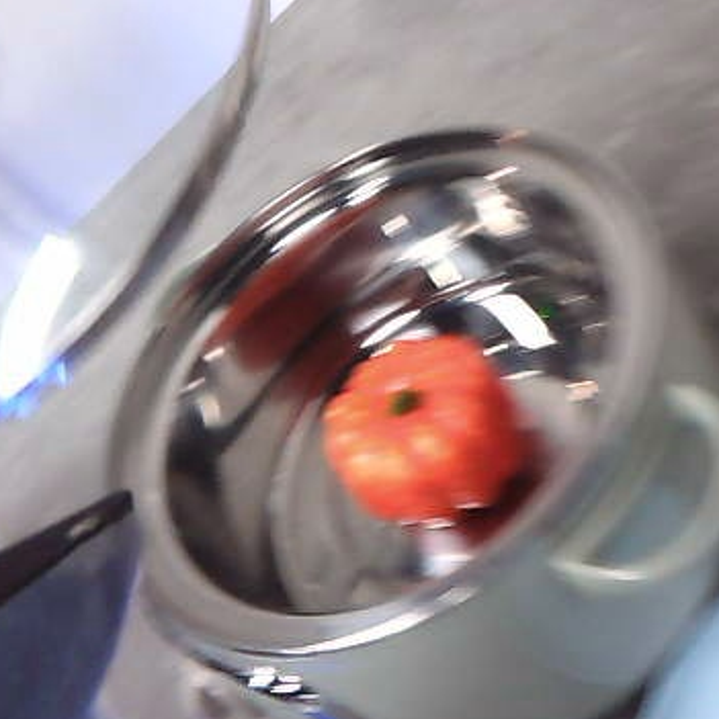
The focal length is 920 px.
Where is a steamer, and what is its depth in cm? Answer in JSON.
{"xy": [599, 650], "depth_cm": 31.6}
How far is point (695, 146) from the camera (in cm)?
52.2
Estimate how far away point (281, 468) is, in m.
0.45
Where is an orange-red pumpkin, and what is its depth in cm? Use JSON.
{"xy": [418, 427], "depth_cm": 35.8}
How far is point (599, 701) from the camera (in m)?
0.34
